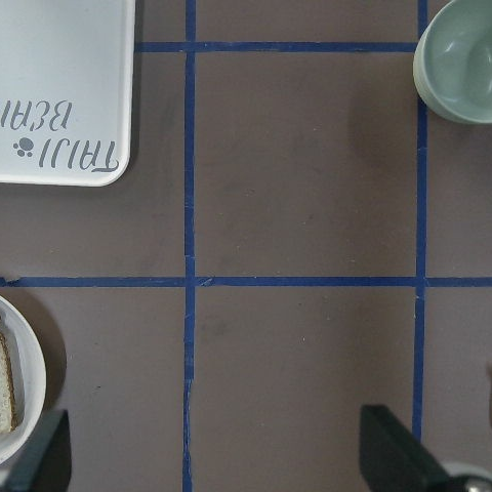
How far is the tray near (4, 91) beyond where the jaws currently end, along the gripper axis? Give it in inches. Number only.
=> 13.4
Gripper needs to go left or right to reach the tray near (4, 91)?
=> left
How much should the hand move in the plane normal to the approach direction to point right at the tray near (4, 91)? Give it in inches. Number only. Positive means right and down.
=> (-7.3, -7.0)
